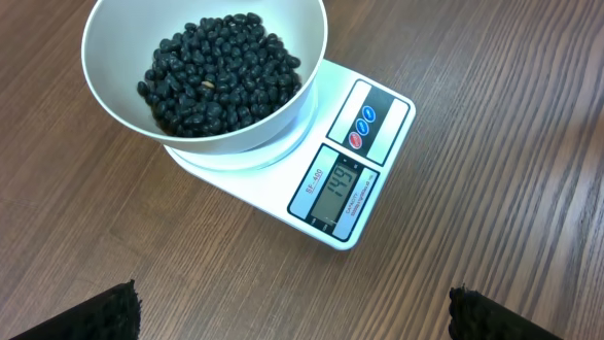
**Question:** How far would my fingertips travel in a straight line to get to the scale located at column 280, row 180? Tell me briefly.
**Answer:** That's about 186 mm.

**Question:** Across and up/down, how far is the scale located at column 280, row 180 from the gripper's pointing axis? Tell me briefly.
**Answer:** Move the gripper 18 mm left and 45 mm down.

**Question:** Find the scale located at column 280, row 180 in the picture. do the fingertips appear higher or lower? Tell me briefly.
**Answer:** The fingertips are lower in the picture.

